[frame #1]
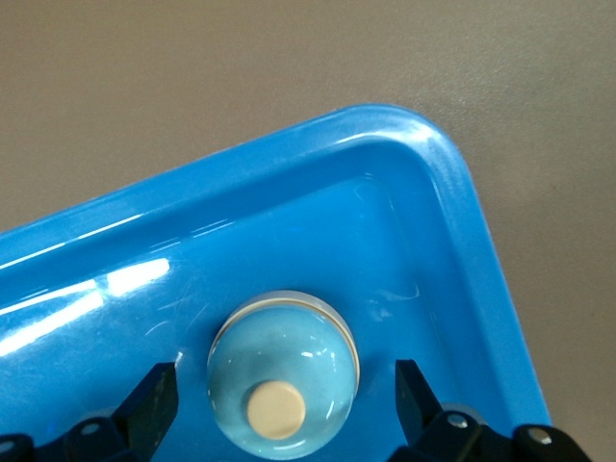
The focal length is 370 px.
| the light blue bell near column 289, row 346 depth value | 0.14 m |
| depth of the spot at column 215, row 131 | 0.17 m |
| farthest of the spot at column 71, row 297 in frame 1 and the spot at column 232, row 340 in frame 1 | the spot at column 71, row 297 in frame 1 |
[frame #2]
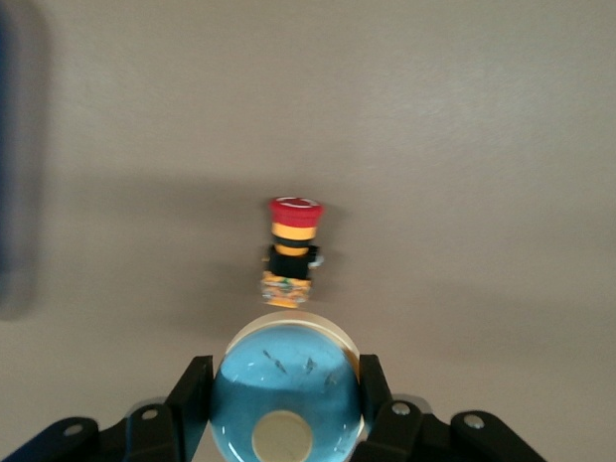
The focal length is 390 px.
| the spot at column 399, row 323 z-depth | 0.31 m |
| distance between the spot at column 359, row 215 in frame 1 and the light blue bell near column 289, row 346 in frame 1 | 0.06 m |
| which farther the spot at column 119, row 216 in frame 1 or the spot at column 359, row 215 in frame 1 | the spot at column 359, row 215 in frame 1 |
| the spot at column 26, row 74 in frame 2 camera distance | 0.29 m |
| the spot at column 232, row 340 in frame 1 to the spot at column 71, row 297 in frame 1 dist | 0.09 m |
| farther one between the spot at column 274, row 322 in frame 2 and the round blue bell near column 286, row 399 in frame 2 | the spot at column 274, row 322 in frame 2 |
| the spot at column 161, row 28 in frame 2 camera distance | 0.28 m |
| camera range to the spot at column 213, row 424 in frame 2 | 0.14 m |
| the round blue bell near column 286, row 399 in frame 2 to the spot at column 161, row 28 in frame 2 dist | 0.27 m |
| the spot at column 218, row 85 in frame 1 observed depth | 0.17 m |
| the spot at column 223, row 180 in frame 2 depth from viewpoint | 0.29 m |
